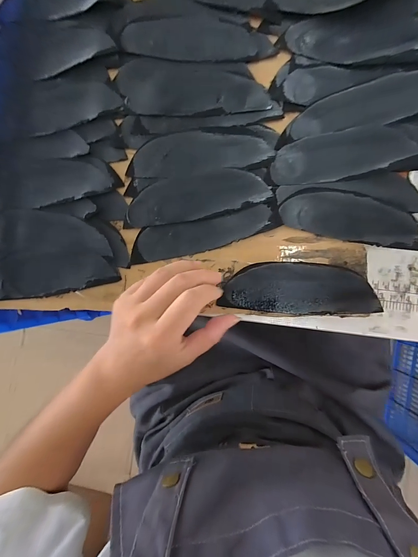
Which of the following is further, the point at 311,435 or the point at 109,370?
the point at 311,435

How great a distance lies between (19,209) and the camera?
0.278 meters

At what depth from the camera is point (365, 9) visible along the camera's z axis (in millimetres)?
258

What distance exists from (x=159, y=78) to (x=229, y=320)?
0.254 metres

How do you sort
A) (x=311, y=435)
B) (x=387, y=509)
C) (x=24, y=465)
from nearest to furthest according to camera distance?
(x=387, y=509) → (x=24, y=465) → (x=311, y=435)

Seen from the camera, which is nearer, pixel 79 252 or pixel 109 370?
pixel 109 370

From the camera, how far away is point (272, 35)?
27.4 cm

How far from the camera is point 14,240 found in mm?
278

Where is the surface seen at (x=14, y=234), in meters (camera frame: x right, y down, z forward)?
(-0.202, -0.046, 0.280)

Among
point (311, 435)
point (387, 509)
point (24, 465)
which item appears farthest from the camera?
point (311, 435)

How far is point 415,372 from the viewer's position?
886 millimetres

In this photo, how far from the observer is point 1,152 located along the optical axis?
27.4cm

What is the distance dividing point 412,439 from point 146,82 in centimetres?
118.2

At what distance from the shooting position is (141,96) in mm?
277

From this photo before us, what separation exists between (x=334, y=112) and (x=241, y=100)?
0.092 meters

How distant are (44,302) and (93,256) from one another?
70 millimetres

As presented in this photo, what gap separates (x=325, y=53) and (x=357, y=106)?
0.208 feet

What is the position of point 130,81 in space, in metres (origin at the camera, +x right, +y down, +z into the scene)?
(-0.081, -0.204, 0.279)

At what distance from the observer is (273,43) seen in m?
0.274

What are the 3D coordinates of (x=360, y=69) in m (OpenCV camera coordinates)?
(0.146, -0.202, 0.259)

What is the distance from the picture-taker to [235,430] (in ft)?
1.069

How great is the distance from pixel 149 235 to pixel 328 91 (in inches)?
8.90
